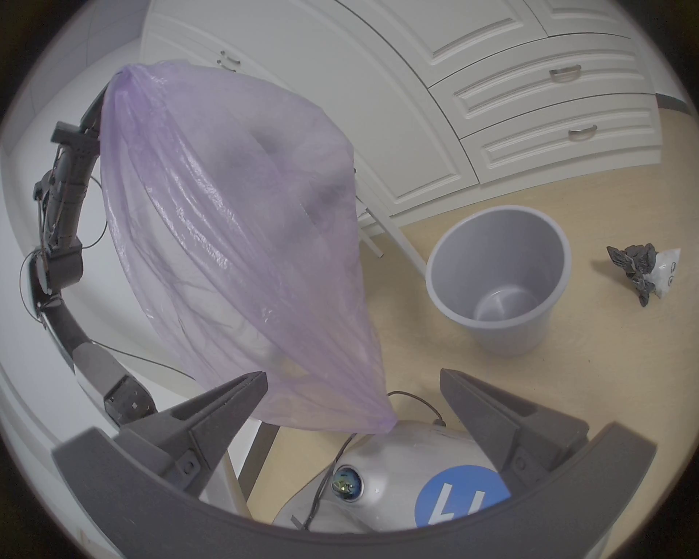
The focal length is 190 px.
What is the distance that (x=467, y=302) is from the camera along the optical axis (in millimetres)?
400

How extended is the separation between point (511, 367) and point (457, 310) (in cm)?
18.2

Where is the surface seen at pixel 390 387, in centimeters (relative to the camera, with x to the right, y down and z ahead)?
(11.6, 30.7, 49.3)

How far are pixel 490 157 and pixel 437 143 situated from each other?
18.0 centimetres

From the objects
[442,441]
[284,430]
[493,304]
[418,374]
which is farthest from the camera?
[284,430]

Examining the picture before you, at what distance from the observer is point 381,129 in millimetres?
523

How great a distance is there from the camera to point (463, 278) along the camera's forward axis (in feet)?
1.234

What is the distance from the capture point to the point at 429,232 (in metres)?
0.739

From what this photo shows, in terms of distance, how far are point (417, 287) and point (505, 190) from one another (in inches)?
19.33

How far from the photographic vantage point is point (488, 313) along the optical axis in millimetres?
402

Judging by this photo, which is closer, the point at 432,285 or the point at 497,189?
the point at 432,285

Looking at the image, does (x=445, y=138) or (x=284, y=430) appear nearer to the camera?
(x=445, y=138)

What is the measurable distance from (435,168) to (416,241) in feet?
0.992

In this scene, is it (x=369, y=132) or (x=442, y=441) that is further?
(x=369, y=132)

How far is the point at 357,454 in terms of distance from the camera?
0.206 meters

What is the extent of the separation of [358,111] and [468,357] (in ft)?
2.581

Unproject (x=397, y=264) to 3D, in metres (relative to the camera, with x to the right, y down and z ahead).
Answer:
(0.201, -0.068, 0.775)

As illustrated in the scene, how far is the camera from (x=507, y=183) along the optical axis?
0.495 metres

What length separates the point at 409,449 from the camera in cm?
17.3

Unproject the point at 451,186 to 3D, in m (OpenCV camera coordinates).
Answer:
(0.379, -0.349, 0.606)

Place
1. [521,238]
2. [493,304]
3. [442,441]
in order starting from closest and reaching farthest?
[442,441] → [521,238] → [493,304]

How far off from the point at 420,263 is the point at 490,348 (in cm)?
27.8

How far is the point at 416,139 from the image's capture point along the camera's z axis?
514 mm
